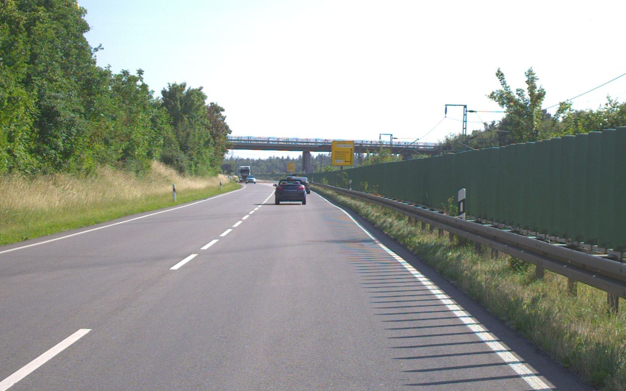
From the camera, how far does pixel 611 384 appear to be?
9.19 meters

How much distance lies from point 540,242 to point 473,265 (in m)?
4.97

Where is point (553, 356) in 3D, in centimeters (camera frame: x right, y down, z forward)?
(203, 134, 1077)

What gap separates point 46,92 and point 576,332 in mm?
43107

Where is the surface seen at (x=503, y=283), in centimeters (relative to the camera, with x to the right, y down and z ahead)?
(251, 115, 1688)

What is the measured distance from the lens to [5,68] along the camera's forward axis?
40810 millimetres

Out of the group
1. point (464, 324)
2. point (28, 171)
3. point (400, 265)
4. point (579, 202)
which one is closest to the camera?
point (464, 324)

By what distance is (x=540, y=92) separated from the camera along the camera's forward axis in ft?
106

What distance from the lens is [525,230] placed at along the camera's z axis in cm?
1847

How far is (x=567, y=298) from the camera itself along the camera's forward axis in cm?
1451

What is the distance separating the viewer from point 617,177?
42.3ft

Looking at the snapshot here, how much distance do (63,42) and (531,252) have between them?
4016cm

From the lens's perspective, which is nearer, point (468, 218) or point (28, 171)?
point (468, 218)

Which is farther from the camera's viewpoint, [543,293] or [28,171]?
[28,171]

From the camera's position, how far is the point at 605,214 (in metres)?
13.5

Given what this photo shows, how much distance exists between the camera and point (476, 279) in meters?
17.4

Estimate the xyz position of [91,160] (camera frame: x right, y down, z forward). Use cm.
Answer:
(-1070, -169, 6188)

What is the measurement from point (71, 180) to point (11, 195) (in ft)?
48.4

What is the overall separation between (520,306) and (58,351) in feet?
17.7

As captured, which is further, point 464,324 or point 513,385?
point 464,324

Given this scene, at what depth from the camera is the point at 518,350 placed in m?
11.2

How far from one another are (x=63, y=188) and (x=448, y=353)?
1575 inches

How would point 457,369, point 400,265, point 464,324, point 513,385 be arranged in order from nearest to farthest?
point 513,385
point 457,369
point 464,324
point 400,265
